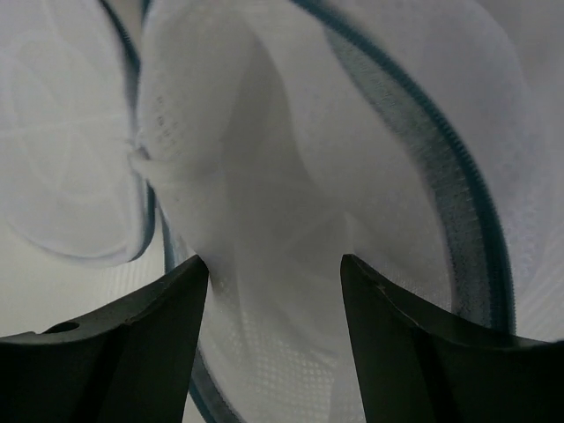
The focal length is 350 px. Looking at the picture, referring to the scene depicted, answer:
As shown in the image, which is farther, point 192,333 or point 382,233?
point 382,233

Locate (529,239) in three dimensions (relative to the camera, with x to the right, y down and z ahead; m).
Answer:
(0.101, 0.010, 0.139)

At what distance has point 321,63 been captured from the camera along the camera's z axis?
135 millimetres

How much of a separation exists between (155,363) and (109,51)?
0.15 meters

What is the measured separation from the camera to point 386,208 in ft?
0.47

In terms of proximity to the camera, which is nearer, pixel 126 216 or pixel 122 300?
pixel 122 300

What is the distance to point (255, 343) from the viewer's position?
0.541 ft

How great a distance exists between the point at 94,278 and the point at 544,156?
0.26 m

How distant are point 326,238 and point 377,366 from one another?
6.6 cm

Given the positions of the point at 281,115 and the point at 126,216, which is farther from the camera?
the point at 126,216

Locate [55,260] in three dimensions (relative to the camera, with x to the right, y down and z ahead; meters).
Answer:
(-0.163, 0.033, 0.246)

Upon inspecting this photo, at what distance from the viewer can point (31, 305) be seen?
0.913ft

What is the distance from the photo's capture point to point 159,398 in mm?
89

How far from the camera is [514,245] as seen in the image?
140 mm

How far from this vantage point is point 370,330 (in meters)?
0.10

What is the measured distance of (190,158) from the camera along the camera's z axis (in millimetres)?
151

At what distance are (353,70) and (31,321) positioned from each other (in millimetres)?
320
